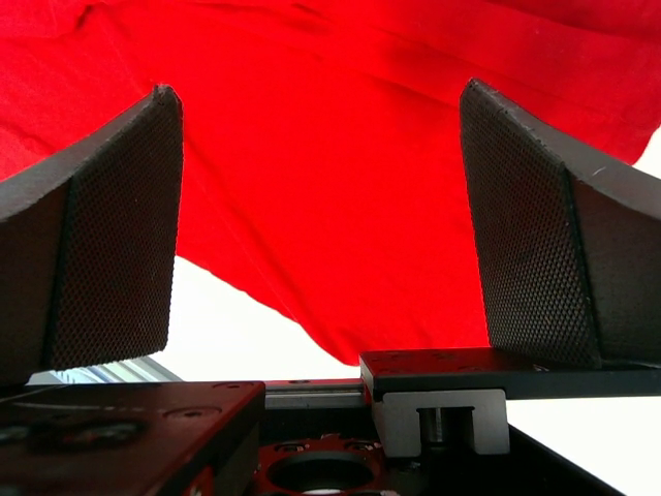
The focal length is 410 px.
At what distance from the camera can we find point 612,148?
0.666 feet

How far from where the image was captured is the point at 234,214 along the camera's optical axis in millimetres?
304

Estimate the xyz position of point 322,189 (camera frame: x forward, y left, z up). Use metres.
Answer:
(0.272, 0.008, 0.041)

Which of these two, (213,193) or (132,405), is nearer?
(132,405)

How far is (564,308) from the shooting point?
80mm

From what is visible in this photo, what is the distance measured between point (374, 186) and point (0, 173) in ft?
1.360

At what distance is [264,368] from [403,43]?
239mm

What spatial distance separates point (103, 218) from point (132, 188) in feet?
0.035

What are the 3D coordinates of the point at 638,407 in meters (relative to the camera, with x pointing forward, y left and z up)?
(0.202, -0.154, -0.080)

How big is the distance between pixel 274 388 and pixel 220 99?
0.270 meters

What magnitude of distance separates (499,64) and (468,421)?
214mm

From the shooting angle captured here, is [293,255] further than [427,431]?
Yes

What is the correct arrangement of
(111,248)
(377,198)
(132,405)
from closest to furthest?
1. (132,405)
2. (111,248)
3. (377,198)

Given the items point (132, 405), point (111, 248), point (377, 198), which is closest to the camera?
point (132, 405)

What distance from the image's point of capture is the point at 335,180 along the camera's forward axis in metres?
0.268

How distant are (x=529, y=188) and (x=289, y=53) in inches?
9.50

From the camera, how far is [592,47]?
20.6 centimetres

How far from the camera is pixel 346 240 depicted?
0.266 meters

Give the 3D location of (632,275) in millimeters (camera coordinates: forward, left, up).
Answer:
(63, -47, -4)

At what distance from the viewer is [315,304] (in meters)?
0.277

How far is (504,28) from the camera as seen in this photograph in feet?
0.733

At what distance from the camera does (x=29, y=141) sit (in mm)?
399
